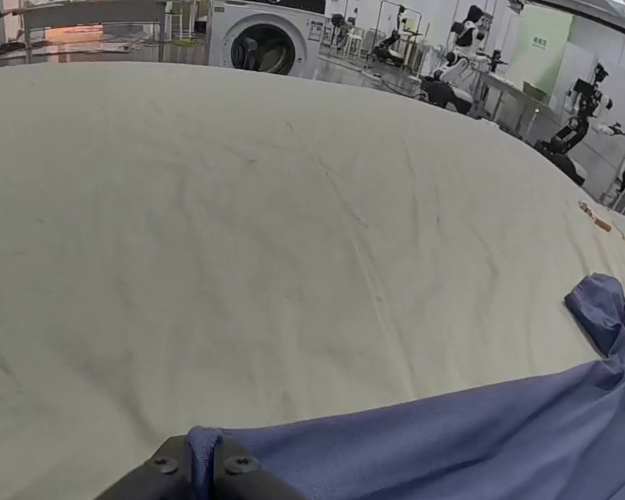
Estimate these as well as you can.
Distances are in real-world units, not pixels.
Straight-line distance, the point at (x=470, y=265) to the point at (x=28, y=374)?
37.9 centimetres
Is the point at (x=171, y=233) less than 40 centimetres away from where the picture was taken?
yes
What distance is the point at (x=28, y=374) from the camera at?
13.9 centimetres
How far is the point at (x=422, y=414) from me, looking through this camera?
14.5 centimetres
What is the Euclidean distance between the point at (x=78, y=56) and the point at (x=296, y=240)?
507.7 centimetres
